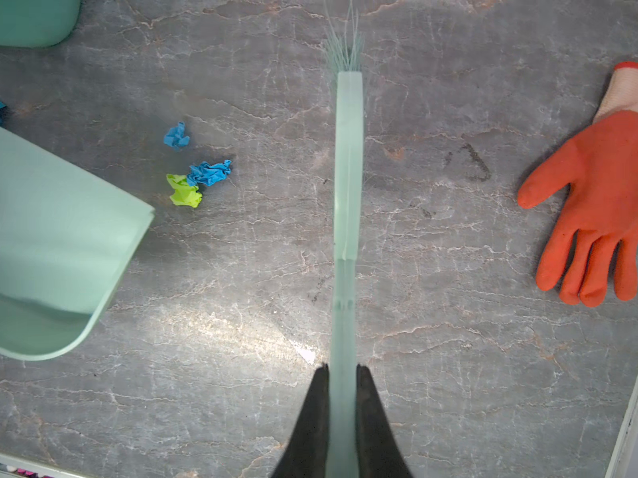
For this image, is the orange glove located at 603,187 less than 0.1 m away from the camera?
A. Yes
B. No
B.
How much distance lies between the dustpan located at 35,228 and pixel 569,234, point to point?
A. 0.458 m
B. 0.993 m
C. 2.151 m
D. 4.661 m
A.
Camera-to-pixel 192,34 range?
A. 0.542 m
B. 1.069 m
C. 0.139 m
D. 0.274 m
D.
